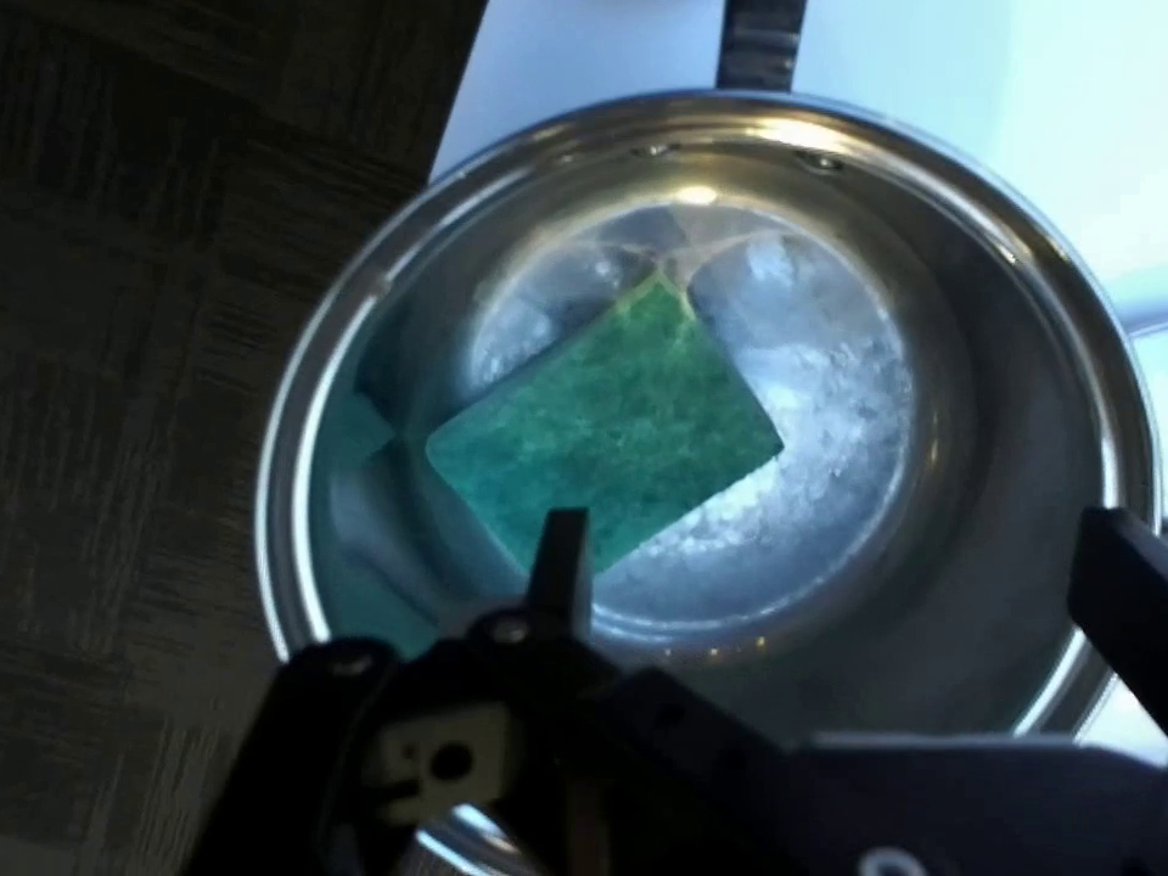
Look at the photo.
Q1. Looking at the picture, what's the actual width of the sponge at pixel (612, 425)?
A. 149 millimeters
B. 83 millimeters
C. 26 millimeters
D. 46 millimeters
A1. B.

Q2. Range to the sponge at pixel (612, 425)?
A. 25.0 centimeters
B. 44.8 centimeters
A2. A.

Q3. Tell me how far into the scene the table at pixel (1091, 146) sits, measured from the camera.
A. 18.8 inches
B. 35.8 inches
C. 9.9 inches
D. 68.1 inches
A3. C.

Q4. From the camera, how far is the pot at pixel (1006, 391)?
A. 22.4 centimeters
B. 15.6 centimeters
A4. A.

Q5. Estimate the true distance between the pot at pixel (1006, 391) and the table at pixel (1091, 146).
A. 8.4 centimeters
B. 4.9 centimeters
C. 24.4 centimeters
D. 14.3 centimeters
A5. A.

